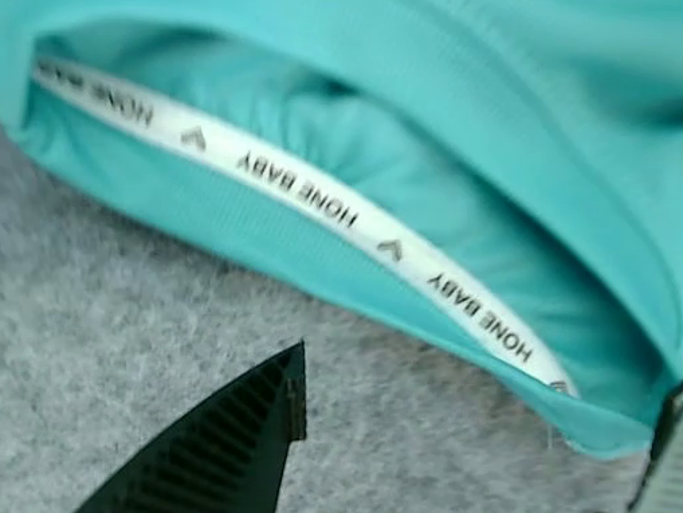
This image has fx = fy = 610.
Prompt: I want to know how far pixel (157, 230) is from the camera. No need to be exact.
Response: Roughly 0.14 m.

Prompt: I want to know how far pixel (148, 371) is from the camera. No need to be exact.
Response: Roughly 0.15 m.

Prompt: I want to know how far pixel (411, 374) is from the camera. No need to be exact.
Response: Roughly 0.15 m.

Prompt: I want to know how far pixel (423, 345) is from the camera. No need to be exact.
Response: Roughly 0.15 m.

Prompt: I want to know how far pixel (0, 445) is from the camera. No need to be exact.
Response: Roughly 0.16 m.

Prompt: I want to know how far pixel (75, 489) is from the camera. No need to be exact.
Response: Roughly 0.16 m.

